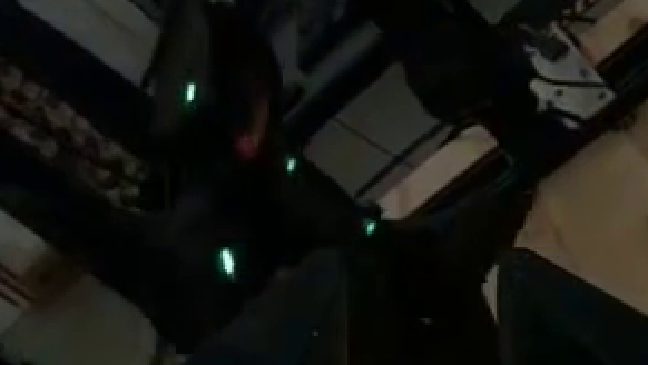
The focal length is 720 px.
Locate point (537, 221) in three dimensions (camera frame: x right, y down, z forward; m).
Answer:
(0.192, 0.035, 0.640)

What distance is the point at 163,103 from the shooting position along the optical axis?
0.423 m

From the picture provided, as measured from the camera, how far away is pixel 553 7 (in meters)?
2.691

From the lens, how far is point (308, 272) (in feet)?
0.309

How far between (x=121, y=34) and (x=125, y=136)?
0.883m

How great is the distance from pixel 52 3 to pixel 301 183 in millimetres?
4269

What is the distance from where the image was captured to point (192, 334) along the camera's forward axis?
36.5cm

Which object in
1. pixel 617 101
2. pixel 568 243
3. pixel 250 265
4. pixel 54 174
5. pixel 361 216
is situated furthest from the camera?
pixel 54 174

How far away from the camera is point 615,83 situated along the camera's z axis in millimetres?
653

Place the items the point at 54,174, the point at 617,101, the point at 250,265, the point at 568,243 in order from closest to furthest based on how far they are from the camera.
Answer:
the point at 250,265, the point at 568,243, the point at 617,101, the point at 54,174

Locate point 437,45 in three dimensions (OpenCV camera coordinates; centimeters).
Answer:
(9.8, -11.8, 61.4)

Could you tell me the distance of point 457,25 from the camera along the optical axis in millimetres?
622

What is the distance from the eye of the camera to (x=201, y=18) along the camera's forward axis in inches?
16.64

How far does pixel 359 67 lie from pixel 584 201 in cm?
62.2

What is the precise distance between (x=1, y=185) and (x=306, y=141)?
0.605 metres

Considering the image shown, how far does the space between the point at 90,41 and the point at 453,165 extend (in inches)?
151.26

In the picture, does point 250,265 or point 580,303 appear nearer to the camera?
point 580,303

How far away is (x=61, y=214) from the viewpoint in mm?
696

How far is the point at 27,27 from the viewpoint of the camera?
3842 mm

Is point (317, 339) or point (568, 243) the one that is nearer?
point (317, 339)

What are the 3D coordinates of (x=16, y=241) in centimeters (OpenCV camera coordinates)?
(-207.5, 39.5, 501.2)

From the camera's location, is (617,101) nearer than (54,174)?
Yes

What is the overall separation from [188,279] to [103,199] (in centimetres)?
38.1
